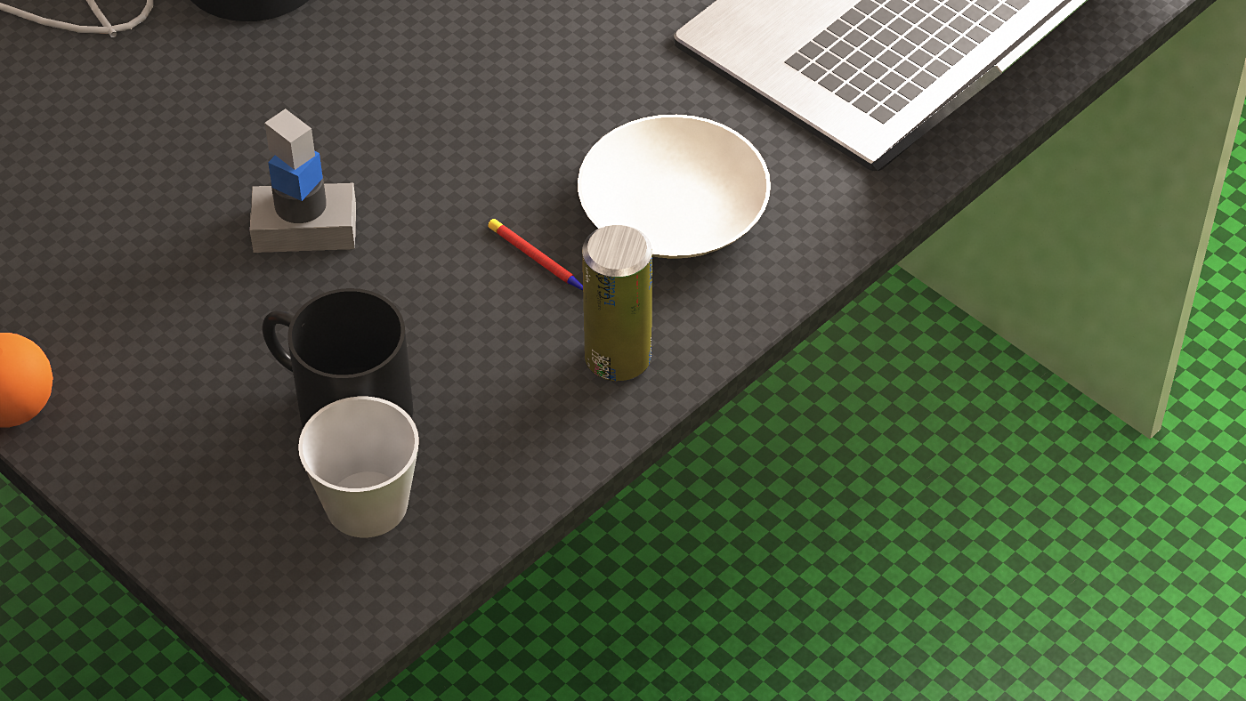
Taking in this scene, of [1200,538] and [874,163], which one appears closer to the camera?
[874,163]

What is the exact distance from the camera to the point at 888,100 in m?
2.245

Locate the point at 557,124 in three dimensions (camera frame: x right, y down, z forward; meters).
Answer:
(-0.056, -0.194, 2.246)

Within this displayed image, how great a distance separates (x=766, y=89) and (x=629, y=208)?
0.581ft

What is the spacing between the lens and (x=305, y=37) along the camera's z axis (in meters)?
2.315

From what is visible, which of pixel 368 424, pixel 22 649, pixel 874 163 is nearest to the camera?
pixel 368 424

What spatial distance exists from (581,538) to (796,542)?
23.6 cm

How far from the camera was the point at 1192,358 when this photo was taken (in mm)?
3031

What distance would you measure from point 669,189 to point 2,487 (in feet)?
3.510

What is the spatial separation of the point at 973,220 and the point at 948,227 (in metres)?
0.049

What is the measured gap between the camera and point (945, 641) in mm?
2785

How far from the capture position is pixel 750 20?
2311mm

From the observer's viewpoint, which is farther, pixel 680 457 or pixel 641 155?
pixel 680 457

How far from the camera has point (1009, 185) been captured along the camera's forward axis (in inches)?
113.19

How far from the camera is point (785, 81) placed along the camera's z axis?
226.2 cm

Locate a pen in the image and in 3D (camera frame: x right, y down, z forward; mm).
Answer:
(534, 253), at (-72, -79, 2142)

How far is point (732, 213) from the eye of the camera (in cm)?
217.1

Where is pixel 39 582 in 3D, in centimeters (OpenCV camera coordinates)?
(-63.2, 25.1, 283.7)

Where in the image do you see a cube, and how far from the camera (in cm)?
(295, 178), 209.1 cm
